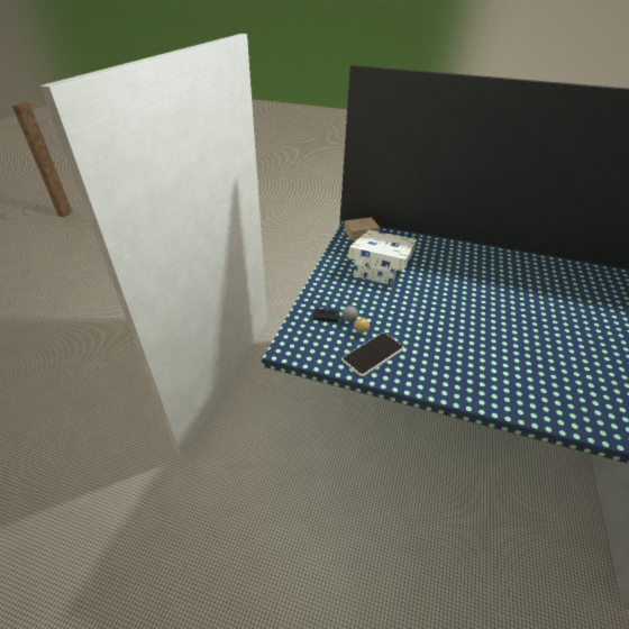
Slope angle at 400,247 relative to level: 14 deg
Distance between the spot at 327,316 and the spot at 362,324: 105 mm
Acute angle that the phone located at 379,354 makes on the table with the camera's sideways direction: 40 deg
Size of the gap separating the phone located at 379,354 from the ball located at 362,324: 24 mm
